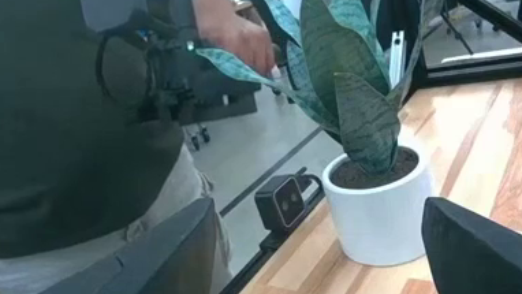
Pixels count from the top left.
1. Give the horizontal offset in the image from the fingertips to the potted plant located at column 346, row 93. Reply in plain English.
The horizontal offset in the image from the tool tip to the potted plant located at column 346, row 93 is 4 centimeters to the right.
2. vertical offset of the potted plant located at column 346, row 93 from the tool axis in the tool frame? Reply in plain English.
For the arm to point straight at the potted plant located at column 346, row 93, its up/down shift in the gripper frame is 3 centimeters down.
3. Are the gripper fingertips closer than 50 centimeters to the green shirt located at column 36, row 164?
yes
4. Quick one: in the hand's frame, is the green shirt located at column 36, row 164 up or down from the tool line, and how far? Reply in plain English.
The TCP, moving up or down in the tool frame to center on the green shirt located at column 36, row 164, needs to go 12 centimeters down.
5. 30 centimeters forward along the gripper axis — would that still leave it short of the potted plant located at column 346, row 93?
no
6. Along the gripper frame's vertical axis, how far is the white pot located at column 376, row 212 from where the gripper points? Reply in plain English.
In the end effector's frame, the vertical correction needed to align with the white pot located at column 376, row 212 is 13 centimeters down.
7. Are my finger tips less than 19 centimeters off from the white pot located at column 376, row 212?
no
